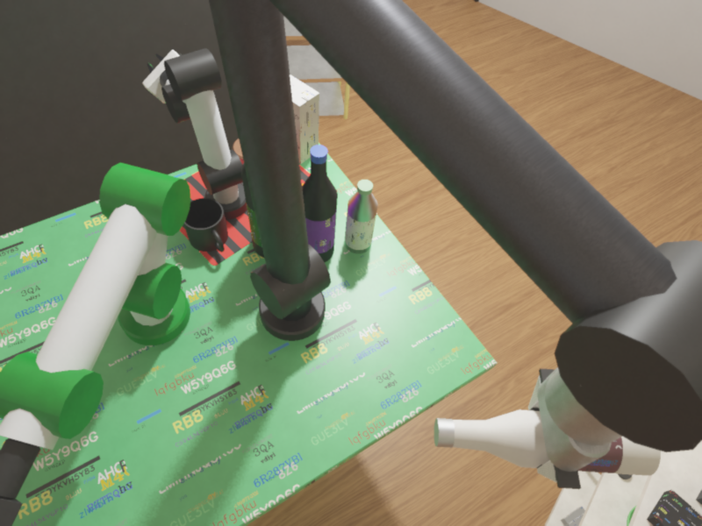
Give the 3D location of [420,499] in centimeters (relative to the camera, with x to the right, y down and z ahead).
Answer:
(20.9, 71.0, 155.2)

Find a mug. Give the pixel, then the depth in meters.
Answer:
[205,218], 1.165 meters

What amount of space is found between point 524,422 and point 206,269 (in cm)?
75.9

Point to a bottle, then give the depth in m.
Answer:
(361, 218), 1.052 m

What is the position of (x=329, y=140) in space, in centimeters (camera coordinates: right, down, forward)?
(-9.9, -56.2, 237.4)

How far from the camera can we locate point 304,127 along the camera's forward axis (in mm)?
1210

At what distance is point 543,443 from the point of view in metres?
0.541

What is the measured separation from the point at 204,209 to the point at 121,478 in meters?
0.553

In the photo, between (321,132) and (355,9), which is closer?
(355,9)

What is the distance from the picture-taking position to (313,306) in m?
1.035

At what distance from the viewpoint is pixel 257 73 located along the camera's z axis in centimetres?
58.5

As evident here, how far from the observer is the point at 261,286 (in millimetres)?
930

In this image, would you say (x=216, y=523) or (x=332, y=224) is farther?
(x=332, y=224)

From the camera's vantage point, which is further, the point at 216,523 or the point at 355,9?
the point at 216,523

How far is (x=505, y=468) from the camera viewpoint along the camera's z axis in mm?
1617

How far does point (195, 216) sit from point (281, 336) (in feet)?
1.139

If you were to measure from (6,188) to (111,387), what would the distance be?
0.794m

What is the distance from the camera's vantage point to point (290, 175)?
72.4 centimetres

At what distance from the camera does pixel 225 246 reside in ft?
3.743
